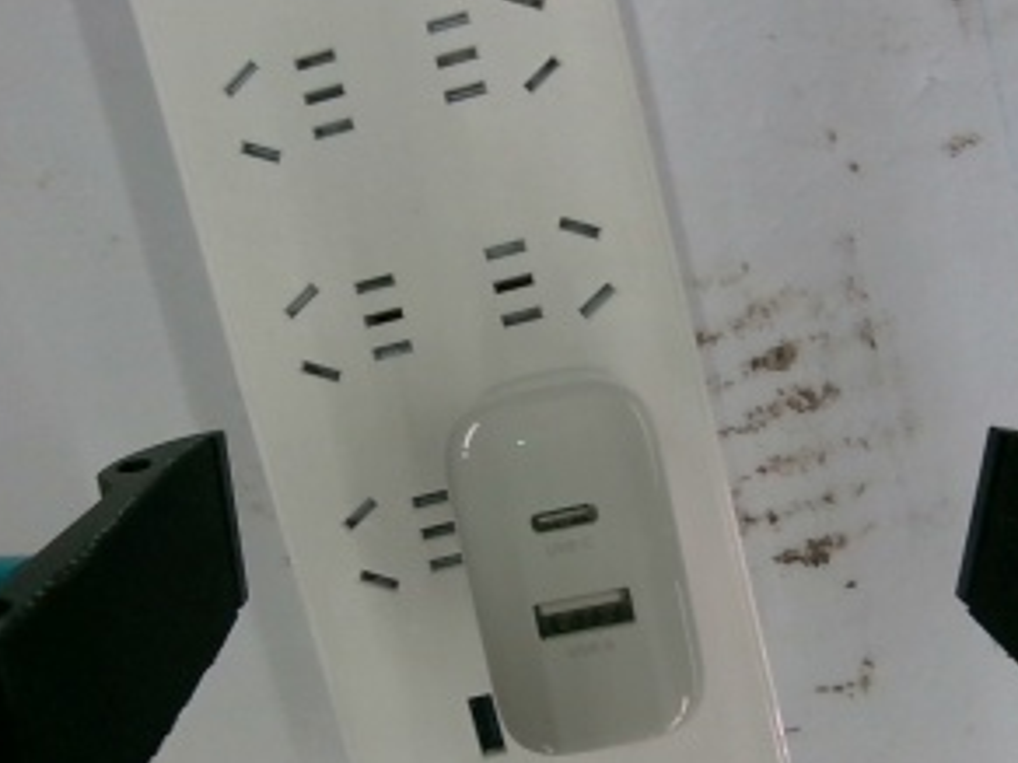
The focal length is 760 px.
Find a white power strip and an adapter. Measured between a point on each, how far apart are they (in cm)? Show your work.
White power strip: pixel (411, 145), depth ~ 14.0 cm
Adapter: pixel (564, 526), depth ~ 12.6 cm
Difference in the image plane ~ 7.4 cm
Depth difference = 14.0 - 12.6 = 1.4 cm
Distance = sqrt(difference in the image plane**2 + depth difference**2) = sqrt(7.4**2 + 1.4**2) = 7.5 cm
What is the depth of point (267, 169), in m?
0.142
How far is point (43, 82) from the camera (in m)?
0.170
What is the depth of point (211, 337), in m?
0.174
